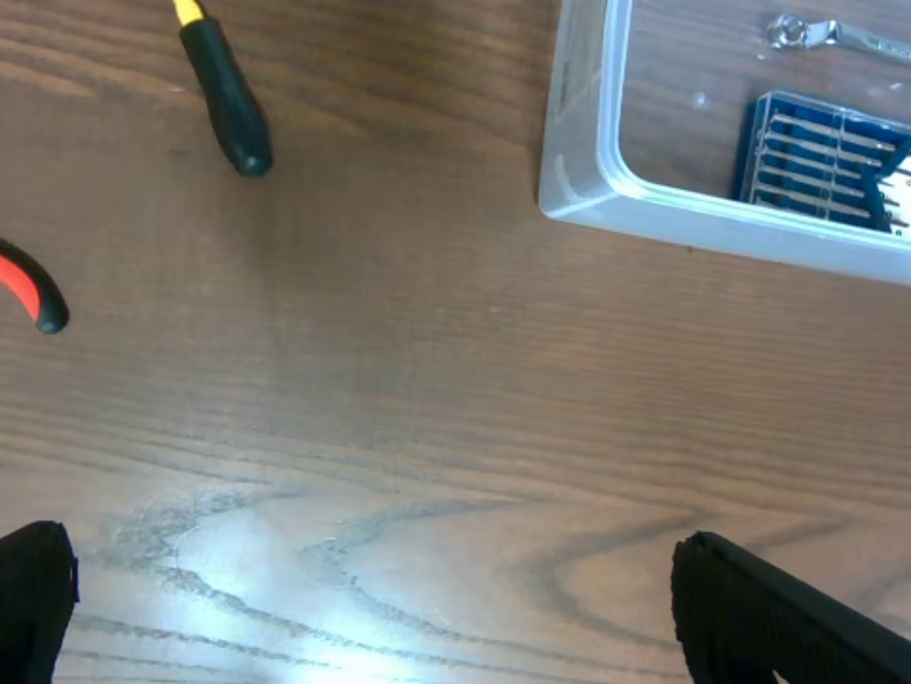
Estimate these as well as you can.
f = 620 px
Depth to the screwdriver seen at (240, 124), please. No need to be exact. 12 inches.
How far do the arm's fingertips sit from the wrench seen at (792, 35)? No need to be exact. 16 inches.
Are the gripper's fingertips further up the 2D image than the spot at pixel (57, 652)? Yes.
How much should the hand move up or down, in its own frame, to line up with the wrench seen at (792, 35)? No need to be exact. Up 3 inches.
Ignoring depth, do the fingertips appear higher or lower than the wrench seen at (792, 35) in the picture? Lower.
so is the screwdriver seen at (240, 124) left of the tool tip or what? Yes.
